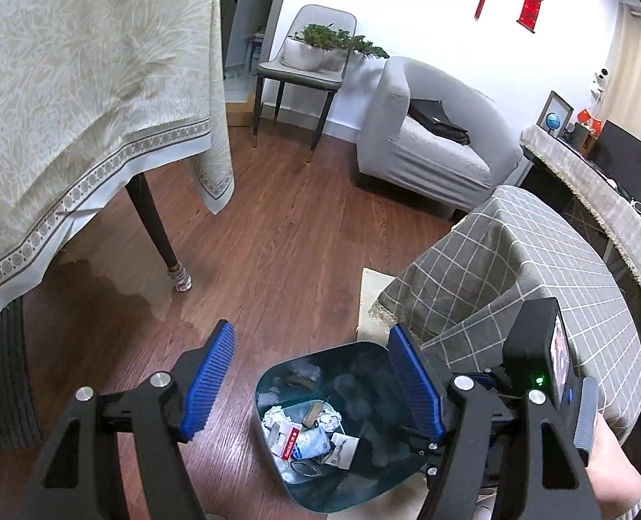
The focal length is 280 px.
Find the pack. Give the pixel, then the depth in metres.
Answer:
(309, 440), 0.495 metres

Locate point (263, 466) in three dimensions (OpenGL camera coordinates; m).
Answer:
(-0.116, -0.445, -0.465)

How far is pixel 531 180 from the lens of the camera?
4.323ft

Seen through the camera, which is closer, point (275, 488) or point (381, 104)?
point (275, 488)

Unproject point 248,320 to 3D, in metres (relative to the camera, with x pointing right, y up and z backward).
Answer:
(-0.187, -0.158, -0.695)

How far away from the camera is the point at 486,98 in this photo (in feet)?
4.260

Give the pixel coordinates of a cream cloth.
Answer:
(63, 113)

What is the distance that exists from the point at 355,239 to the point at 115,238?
855 millimetres

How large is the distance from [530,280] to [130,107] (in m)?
0.478

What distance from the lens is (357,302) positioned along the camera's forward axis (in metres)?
0.830

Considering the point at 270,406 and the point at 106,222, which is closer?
the point at 270,406

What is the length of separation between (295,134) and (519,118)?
1.508 m

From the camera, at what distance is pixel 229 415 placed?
523mm

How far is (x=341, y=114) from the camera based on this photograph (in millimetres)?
1572

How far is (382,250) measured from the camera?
1022 millimetres

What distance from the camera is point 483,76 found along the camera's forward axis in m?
1.201

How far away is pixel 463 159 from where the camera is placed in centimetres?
105.0

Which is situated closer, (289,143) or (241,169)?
(241,169)

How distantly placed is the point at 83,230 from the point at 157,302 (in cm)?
44.9

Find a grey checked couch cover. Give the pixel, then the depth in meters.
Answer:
(515, 280), 0.252 meters
